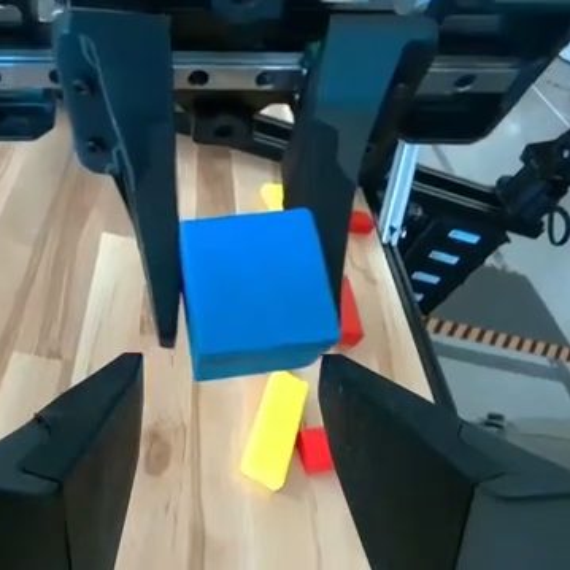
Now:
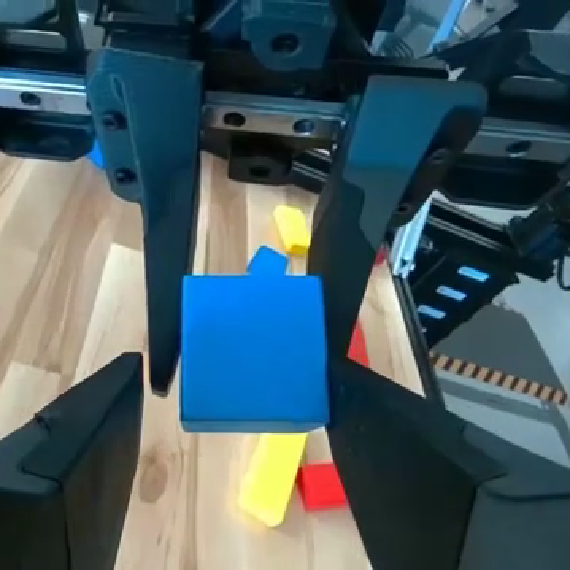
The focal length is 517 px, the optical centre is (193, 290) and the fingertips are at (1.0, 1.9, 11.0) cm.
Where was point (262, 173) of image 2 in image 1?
[226, 134]
